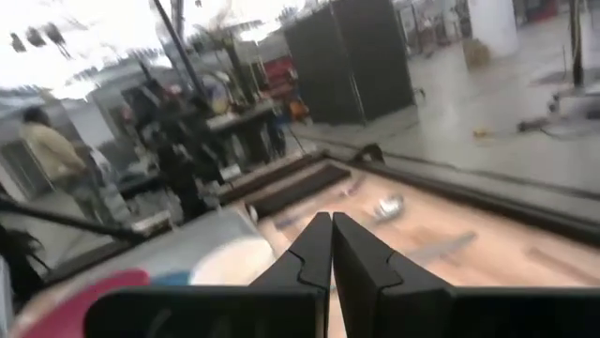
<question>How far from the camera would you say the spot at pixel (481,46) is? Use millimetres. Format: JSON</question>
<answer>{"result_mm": 3794}</answer>
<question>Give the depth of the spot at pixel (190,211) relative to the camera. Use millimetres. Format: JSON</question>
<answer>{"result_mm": 733}</answer>
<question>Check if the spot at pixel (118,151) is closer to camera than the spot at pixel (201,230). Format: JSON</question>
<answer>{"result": false}</answer>
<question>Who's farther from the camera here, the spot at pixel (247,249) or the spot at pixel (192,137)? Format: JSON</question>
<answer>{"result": "spot at pixel (192,137)"}</answer>
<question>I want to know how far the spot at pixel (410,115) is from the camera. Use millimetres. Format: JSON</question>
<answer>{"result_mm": 3872}</answer>
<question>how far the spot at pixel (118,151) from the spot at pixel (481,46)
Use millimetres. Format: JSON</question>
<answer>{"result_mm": 4754}</answer>
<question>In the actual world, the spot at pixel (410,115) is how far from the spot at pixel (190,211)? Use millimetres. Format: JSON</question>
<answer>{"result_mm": 3642}</answer>
